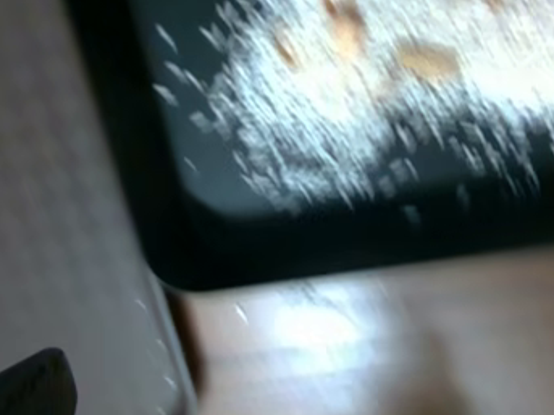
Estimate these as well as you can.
The estimated depth of the spot at pixel (x=425, y=147) from the camera is 23.7 cm.
Relative to the camera, the spot at pixel (x=451, y=296) sits at a depth of 26.1 cm.
The spot at pixel (x=256, y=204) lies at roughly 26.2 cm from the camera.
